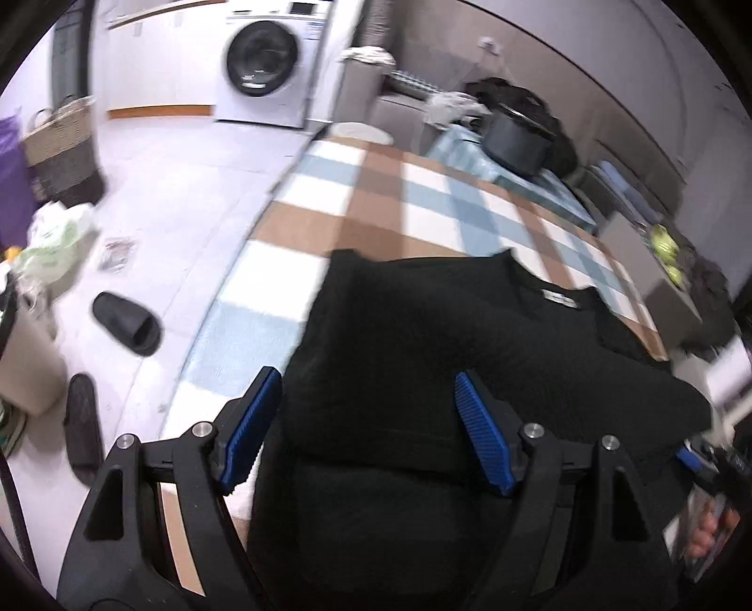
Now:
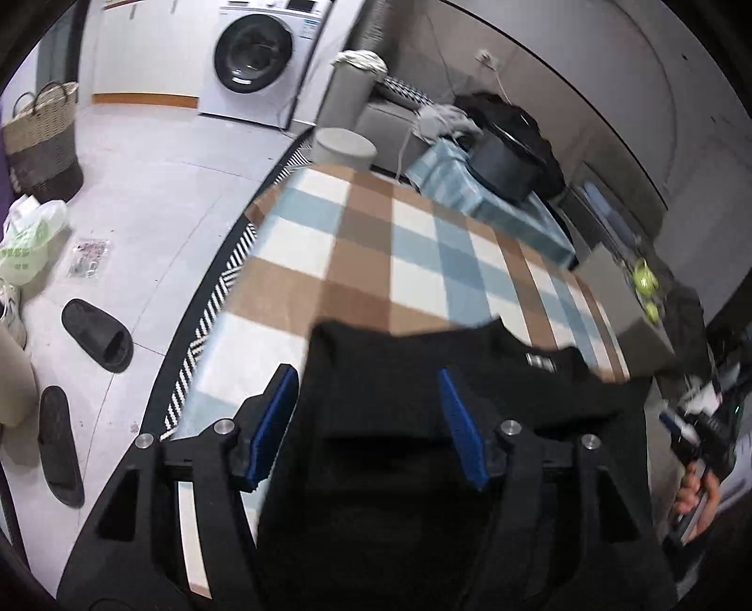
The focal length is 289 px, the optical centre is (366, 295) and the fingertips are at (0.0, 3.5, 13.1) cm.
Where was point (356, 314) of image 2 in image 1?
[371, 245]
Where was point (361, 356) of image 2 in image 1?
[373, 284]
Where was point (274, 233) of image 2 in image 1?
[294, 185]
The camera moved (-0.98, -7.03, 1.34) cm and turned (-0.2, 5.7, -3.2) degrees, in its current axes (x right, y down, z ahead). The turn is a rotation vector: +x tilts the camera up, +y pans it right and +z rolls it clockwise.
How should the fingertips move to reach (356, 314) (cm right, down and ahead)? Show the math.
Match in image 1: (371, 245)
Lens distortion: small
Corrected for the turn = (371, 245) rotated by (0.2, -5.7, 3.2) degrees = (345, 243)
Shift in y = 243 − 314 = -71 px
Pixels from centre = 243 − 295 = -52 px
Depth = (focal length × move down − pixels from centre × move ahead) ÷ shift = (289 × (-7.03) − (-52) × 1.34) ÷ (-71) = (-2031.67 − (-69.68)) ÷ (-71) = -1961.99 ÷ (-71) = 27.6 cm
Right of the camera = (x − centre x) × depth ÷ focal length = (356 − 366) × 27.6 ÷ 289 = -1.0 cm
Down from the camera = (y − centre y) × depth ÷ focal length = (314 − 295) × 27.6 ÷ 289 = 1.8 cm
Offset = (right, down, depth) − fingertips = (-1.0, 1.8, 27.6) − (0.0, 3.5, 13.1) = (-1.0, -1.7, 14.5) cm
If I closed now, would that point be between the fingertips? no
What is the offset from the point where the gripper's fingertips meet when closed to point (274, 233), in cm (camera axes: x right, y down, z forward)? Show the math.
Match in image 1: (294, 185)
Lens distortion: too large to triangulate
Depth ≈ 29.4 cm
Right of the camera ≈ -9.9 cm
Down from the camera ≈ -6.6 cm
Offset = (right, down, depth) − fingertips = (-9.9, -6.6, 29.4) − (0.0, 3.5, 13.1) = (-9.9, -10.1, 16.3) cm
If I closed now, would that point be between the fingertips? no
